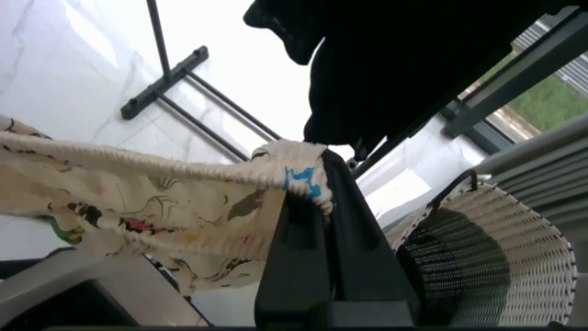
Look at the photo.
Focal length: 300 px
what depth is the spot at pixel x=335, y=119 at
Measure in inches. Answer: 24.3 inches
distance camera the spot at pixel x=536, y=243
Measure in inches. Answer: 28.6 inches
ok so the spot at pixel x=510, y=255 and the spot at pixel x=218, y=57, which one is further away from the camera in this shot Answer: the spot at pixel x=218, y=57
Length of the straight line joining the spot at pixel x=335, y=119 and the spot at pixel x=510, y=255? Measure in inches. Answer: 23.8 inches
